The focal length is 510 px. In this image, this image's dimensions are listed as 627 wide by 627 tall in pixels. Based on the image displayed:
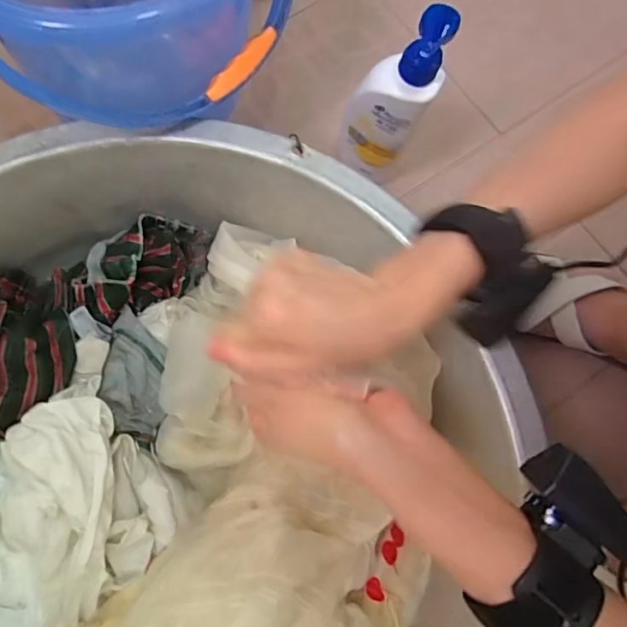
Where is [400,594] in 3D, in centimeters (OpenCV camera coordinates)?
(7.3, 25.1, 48.7)

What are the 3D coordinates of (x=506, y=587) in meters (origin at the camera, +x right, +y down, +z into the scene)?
(0.094, 0.136, 0.277)

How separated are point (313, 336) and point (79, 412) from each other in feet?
0.876

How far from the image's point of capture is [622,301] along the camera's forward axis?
1.879ft

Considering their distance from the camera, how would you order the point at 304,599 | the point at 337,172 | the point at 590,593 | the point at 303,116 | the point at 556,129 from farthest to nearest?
1. the point at 303,116
2. the point at 337,172
3. the point at 304,599
4. the point at 556,129
5. the point at 590,593

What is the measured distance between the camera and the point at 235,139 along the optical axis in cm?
46.6

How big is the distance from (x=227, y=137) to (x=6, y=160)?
203 millimetres

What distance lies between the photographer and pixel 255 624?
1.261 ft

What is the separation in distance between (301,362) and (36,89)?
314mm

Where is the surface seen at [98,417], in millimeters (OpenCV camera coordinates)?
(-201, 95, 457)

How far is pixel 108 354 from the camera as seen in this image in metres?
0.477

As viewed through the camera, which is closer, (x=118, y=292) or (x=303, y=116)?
(x=118, y=292)

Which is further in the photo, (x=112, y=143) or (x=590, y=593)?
(x=112, y=143)

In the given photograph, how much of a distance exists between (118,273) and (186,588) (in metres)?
0.285

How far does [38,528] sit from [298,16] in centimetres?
66.4

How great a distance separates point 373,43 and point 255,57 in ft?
0.971

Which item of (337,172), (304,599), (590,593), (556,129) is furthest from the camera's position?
(337,172)

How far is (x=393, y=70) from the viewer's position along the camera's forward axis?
47.5 centimetres

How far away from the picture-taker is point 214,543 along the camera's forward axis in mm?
437

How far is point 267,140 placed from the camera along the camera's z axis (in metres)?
0.470

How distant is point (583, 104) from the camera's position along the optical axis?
329mm

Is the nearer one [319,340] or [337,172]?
[319,340]

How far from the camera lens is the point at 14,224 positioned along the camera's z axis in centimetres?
48.3
